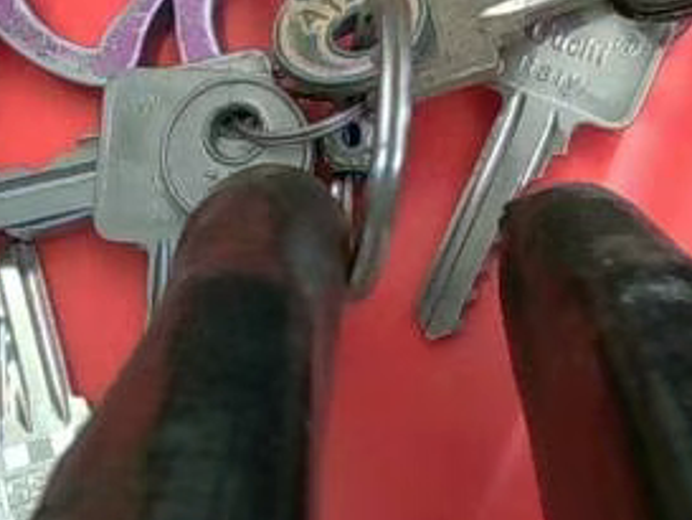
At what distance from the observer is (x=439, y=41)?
0.375ft

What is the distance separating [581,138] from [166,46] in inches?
2.23

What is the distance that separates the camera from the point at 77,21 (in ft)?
0.46

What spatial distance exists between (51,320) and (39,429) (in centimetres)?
1.4

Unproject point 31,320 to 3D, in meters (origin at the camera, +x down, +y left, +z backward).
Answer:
(0.007, 0.039, -0.127)

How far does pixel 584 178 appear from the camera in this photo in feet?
0.40

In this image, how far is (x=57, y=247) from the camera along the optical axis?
131mm

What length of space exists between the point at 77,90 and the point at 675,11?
0.256 ft

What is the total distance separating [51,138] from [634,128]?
7.6cm

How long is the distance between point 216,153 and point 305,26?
18 mm

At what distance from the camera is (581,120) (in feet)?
0.38

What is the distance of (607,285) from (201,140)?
62 millimetres

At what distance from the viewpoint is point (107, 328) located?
128 millimetres

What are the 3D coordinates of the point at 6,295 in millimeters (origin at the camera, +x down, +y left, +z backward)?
(4, 43, -128)

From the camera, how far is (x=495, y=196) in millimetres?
117

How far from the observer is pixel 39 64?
0.14 m

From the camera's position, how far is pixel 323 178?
11.7 cm

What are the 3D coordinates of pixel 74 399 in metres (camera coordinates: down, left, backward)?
(0.017, 0.033, -0.124)
